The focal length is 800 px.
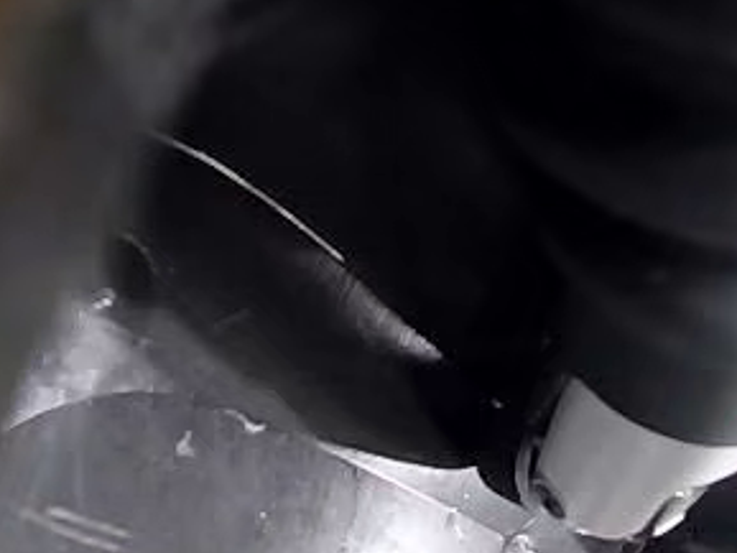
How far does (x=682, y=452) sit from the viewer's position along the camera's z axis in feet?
0.269

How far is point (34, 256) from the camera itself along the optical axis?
3.67 inches

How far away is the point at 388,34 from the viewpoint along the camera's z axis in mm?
88

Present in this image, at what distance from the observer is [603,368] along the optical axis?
0.079 meters

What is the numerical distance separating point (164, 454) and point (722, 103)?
0.072 meters

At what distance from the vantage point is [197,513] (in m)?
0.101

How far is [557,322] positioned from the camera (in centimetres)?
8.5

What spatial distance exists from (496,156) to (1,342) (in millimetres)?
59

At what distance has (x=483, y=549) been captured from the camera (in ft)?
0.365

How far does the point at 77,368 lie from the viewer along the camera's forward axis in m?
0.100

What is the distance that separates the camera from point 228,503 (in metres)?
0.102

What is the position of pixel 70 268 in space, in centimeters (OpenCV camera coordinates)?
(-3.7, -0.1, 9.9)

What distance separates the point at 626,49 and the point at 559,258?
0.021 m

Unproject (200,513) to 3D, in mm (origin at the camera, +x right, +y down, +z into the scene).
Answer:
(-22, 31, 101)

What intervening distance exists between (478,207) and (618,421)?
0.030 metres

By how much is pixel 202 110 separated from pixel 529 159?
0.039 metres

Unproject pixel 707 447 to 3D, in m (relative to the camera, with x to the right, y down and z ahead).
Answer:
(0.034, 0.017, 0.080)
